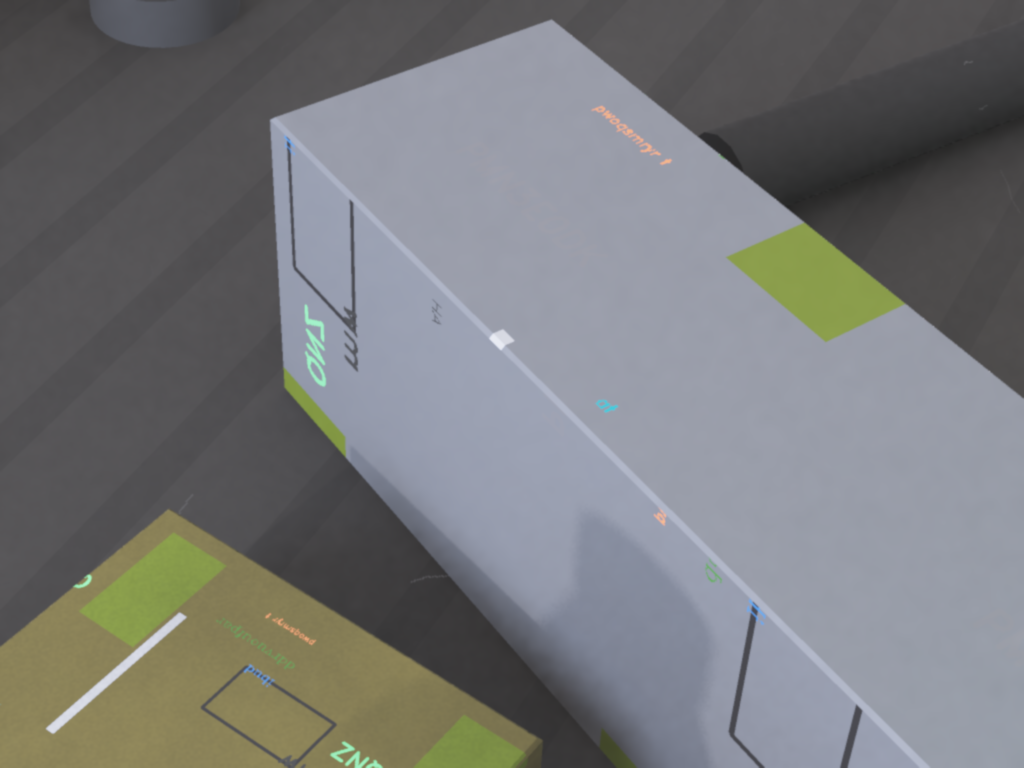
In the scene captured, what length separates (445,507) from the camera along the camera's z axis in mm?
399

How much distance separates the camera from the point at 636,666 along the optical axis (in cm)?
35.4

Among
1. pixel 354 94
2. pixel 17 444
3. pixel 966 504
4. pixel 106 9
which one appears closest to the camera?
pixel 966 504

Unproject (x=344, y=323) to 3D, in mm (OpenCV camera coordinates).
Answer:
(-35, -13, 407)

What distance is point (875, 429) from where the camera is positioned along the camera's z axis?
1.113 ft

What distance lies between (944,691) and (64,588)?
19.1cm

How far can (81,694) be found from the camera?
35.0cm

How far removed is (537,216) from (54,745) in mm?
132

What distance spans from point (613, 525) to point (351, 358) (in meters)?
0.09

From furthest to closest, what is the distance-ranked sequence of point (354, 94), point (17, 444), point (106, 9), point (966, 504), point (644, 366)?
point (106, 9), point (17, 444), point (354, 94), point (644, 366), point (966, 504)

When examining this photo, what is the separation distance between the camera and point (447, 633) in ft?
1.31

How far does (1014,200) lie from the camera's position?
51.4cm

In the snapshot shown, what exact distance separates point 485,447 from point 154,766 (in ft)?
0.28

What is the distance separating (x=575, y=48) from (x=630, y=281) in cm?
7.7

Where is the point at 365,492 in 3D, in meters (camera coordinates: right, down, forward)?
(-0.032, 0.024, 0.429)

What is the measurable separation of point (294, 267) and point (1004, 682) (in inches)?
7.22

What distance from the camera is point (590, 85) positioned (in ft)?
1.35

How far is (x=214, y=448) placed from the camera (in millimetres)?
437

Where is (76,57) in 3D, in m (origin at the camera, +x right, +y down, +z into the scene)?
(-0.121, -0.090, 0.545)

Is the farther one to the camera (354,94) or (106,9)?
(106,9)

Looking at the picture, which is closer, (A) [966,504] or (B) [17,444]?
(A) [966,504]

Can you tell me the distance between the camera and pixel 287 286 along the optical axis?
42.6 centimetres
